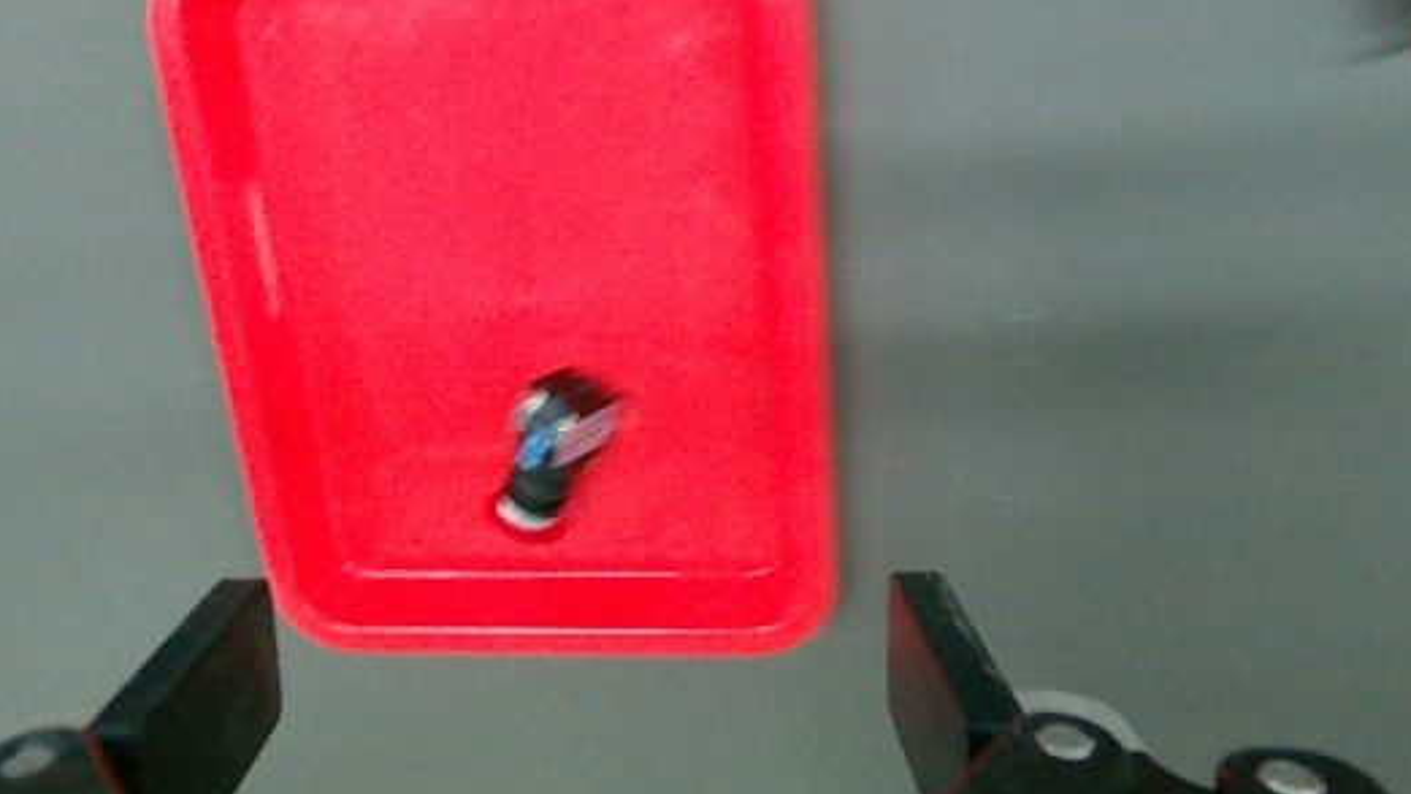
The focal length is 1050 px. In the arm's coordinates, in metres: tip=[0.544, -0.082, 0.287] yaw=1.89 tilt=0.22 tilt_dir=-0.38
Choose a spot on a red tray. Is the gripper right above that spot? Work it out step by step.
Red tray: pixel (496, 142)
Spot straight below the gripper: (726, 220)
Offset right in the image ≈ -0.097 m
Offset up in the image ≈ 0.033 m
Image right, in the arm's axes = (cos(yaw), sin(yaw)) = (cos(1.89), sin(1.89)) = (-0.314, 0.949)
Image up, in the arm's axes = (-sin(yaw), cos(yaw)) = (-0.949, -0.314)
Move = offset right * image right + offset up * image up = -0.097 * (-0.314, 0.949) + 0.033 * (-0.949, -0.314) = (-0.001, -0.102) m
Goal = tip + move = (0.544, -0.082) + (-0.001, -0.102) = (0.543, -0.184) m
Distance to move = sqrt((-0.001)^2 + (-0.102)^2) = 0.102 m
Lined up (within 0.02 m)? 0.102 >= 0.02, so no
